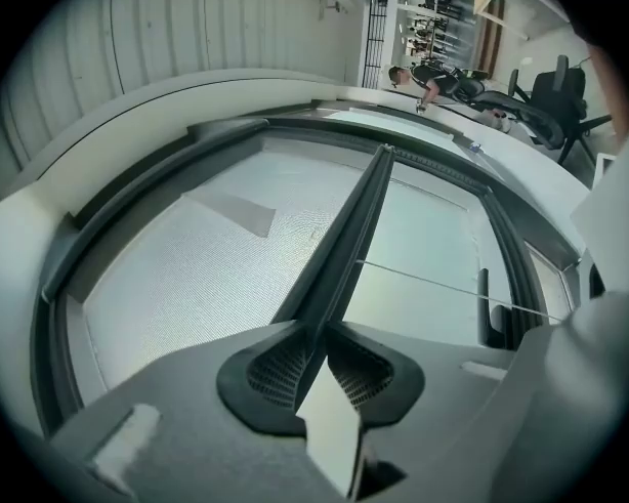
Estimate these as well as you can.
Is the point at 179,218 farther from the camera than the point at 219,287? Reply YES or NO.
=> YES
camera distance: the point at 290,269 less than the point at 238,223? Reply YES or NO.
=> YES
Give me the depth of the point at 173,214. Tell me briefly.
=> It's about 27.9 cm away.
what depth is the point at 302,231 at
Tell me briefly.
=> 25.5 cm.
